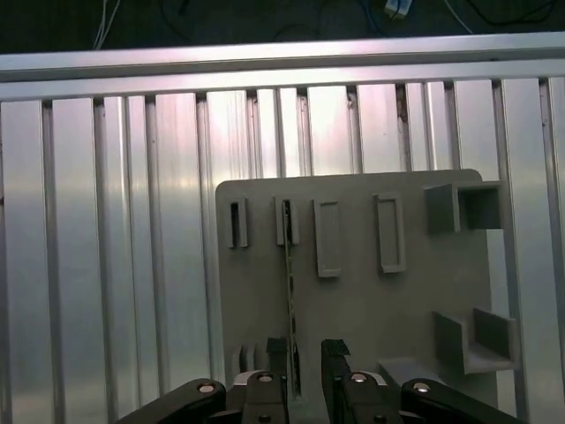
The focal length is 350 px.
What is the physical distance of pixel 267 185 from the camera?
0.869 ft

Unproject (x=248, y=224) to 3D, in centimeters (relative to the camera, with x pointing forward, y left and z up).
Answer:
(26.2, 2.4, -0.6)

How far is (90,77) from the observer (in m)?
0.28

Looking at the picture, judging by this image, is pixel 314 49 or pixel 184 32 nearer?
pixel 314 49

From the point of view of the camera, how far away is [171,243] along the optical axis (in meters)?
0.27

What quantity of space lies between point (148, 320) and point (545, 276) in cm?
31.4

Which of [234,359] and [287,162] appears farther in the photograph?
[287,162]

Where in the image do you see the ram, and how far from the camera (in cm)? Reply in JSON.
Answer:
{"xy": [290, 283], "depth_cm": 25.9}

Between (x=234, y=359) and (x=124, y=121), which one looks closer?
(x=234, y=359)

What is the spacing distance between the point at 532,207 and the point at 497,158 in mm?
48

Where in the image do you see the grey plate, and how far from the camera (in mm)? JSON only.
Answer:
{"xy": [362, 301], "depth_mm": 263}

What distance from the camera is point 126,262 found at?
0.877 ft

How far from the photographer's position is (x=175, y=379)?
26.5cm

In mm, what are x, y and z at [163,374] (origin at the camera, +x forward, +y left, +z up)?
(265, 90, -120)

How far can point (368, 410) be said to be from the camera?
93 millimetres

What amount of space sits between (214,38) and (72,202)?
96.9cm

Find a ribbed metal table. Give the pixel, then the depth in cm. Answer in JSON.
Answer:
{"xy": [106, 265], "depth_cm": 26.7}

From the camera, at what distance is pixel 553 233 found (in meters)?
0.28

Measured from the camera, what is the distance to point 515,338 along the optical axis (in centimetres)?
22.9

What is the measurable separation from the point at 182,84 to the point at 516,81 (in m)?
0.27
